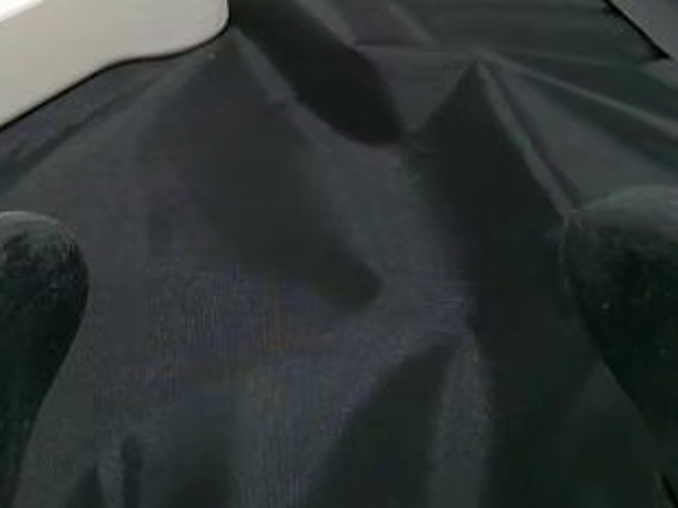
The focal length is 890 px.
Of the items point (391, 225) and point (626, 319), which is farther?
point (391, 225)

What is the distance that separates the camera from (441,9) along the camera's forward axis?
1.012 ft

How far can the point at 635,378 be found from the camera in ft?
0.309

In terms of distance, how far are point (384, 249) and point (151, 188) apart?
0.222 ft

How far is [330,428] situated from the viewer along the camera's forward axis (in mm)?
170

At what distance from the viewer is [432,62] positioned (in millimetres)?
276

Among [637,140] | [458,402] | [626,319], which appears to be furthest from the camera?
[637,140]

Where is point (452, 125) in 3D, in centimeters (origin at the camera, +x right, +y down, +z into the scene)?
(3.1, -3.6, 24.6)

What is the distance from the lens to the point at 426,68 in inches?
10.71

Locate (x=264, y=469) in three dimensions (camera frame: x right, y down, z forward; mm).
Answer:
(-14, 38, 164)

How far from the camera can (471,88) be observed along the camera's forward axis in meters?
0.261

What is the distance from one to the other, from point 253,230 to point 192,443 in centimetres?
6.5

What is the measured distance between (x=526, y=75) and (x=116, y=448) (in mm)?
165

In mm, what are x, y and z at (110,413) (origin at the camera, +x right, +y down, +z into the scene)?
(-45, 31, 174)

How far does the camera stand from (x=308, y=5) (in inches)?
12.44

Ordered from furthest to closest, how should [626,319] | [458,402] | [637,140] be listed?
1. [637,140]
2. [458,402]
3. [626,319]

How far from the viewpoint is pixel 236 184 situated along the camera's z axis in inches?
9.16

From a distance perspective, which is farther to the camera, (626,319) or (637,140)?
(637,140)

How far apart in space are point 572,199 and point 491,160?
0.025 meters

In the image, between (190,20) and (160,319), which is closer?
(160,319)

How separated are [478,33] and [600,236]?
0.675 feet

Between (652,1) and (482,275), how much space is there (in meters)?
0.160

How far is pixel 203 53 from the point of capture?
294 mm
